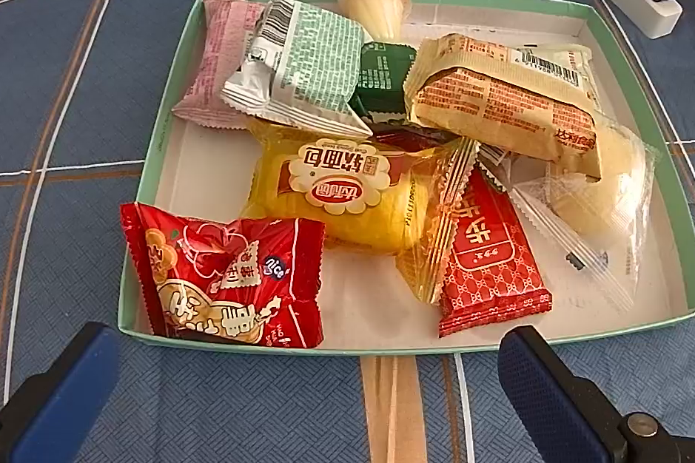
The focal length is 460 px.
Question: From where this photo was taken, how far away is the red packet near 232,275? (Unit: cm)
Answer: 16.7 centimeters.

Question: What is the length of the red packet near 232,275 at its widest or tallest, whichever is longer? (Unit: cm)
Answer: Somewhere around 7.8 centimeters.

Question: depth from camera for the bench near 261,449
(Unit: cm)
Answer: 17.6 centimeters.

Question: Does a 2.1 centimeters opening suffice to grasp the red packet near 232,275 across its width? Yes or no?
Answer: no

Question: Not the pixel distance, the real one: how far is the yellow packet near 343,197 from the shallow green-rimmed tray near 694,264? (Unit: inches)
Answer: Best guess: 7.7 inches.

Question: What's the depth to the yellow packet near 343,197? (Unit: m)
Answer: Its depth is about 0.183 meters.

